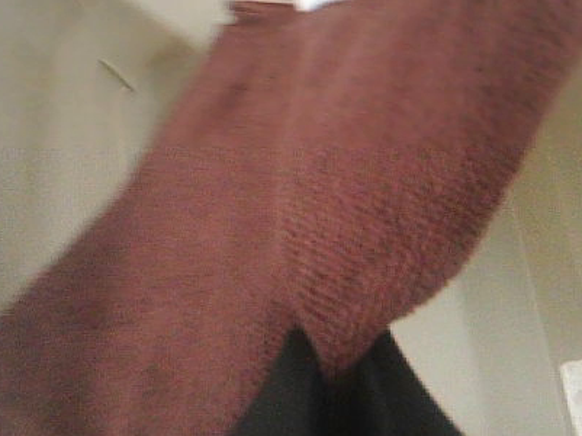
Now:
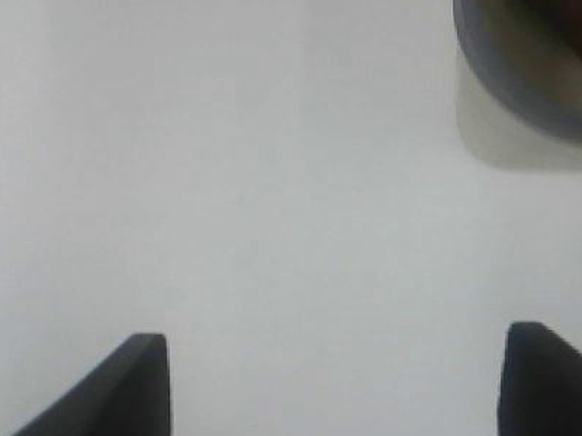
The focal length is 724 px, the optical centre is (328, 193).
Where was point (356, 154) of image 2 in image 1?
out of view
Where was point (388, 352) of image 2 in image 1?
out of view
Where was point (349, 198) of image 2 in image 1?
out of view
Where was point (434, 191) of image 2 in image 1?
out of view
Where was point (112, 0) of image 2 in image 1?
out of view
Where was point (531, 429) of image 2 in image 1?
on the gripper
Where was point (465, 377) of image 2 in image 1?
out of view
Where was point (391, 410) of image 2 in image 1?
out of view
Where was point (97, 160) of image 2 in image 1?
out of view
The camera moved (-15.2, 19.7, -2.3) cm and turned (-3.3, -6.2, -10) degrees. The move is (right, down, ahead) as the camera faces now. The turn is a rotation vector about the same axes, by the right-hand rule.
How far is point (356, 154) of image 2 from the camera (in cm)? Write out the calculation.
In image 1: out of view, so can't triangulate
Depth ≈ 42.7 cm
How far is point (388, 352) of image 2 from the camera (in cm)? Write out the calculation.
In image 1: out of view, so can't triangulate
Depth ≈ 40.9 cm
